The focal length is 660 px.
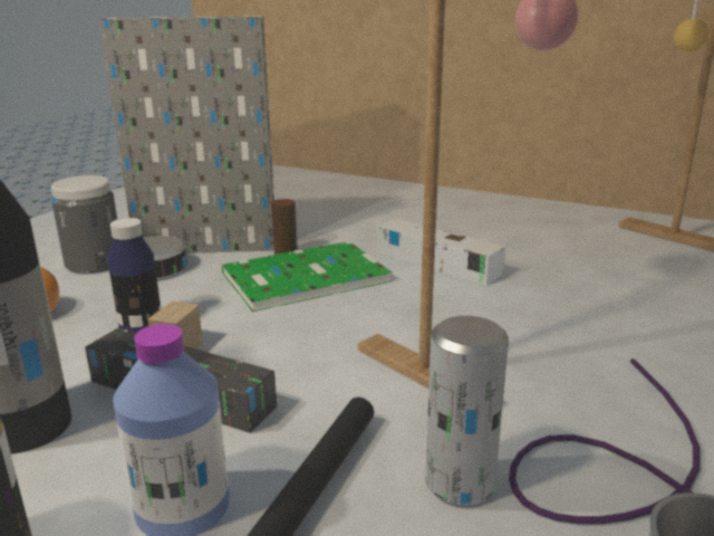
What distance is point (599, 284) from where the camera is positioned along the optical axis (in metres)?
0.845

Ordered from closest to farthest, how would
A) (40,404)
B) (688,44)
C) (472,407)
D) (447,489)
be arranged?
(472,407) → (447,489) → (40,404) → (688,44)

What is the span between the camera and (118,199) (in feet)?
3.936

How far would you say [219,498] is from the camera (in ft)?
1.544

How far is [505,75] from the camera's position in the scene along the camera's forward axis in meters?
1.133

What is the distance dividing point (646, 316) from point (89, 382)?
1.992 ft

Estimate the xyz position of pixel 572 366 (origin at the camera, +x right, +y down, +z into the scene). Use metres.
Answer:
(0.216, 0.099, 0.663)

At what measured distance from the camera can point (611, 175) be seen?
111.3 centimetres

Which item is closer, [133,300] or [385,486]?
[385,486]

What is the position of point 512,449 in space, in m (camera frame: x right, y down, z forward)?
(0.128, 0.150, 0.546)

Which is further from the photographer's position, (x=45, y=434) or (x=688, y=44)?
(x=688, y=44)

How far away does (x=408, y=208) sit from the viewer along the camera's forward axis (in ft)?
3.735

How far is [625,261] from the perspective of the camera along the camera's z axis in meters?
0.912

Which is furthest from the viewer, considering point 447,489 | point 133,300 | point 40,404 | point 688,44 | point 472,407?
point 688,44

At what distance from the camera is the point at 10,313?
0.506m

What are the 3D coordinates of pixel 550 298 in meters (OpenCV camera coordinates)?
(0.236, 0.037, 0.807)

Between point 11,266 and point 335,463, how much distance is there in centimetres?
28.6

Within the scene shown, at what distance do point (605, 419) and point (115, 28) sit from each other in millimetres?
722

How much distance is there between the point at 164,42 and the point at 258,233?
0.917 ft

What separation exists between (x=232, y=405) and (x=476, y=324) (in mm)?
229

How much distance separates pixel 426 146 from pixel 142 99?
1.554 feet

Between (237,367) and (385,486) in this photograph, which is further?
(237,367)

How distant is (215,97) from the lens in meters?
0.870
